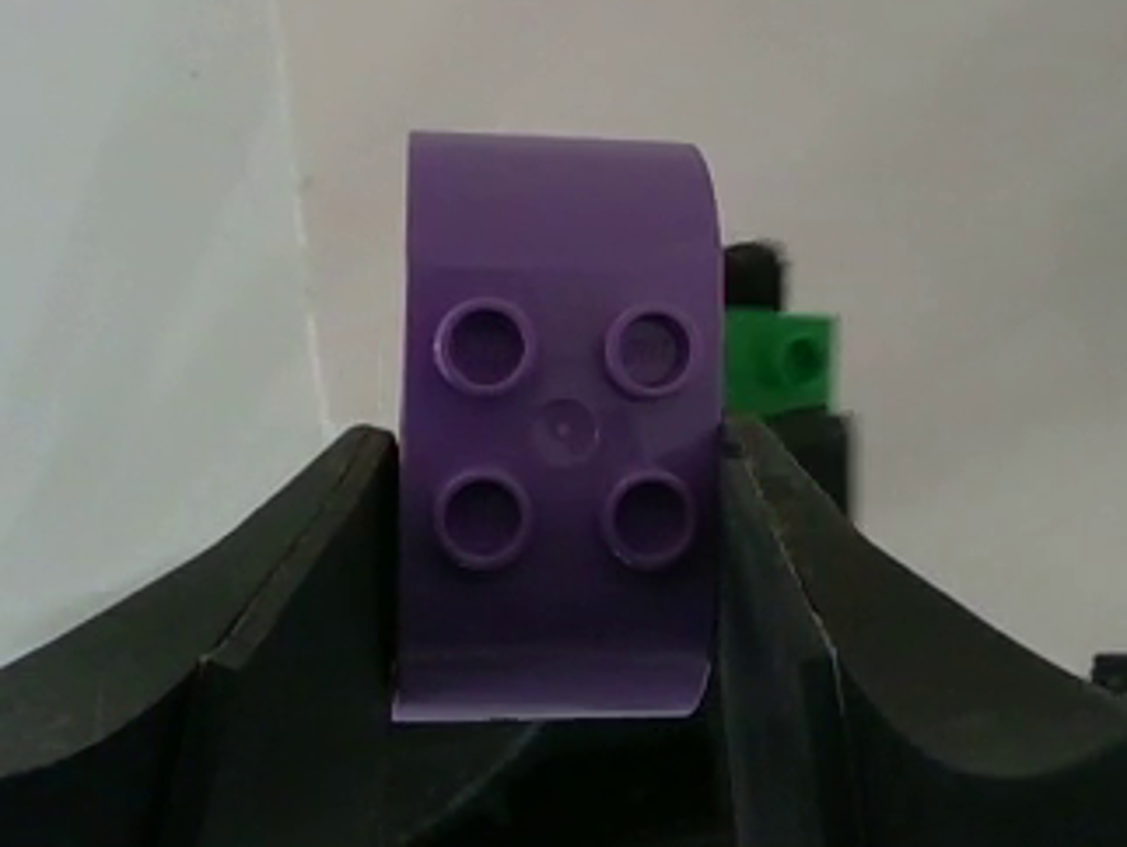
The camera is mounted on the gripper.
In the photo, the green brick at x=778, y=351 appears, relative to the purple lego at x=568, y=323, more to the right.
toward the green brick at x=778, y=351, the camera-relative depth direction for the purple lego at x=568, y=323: farther
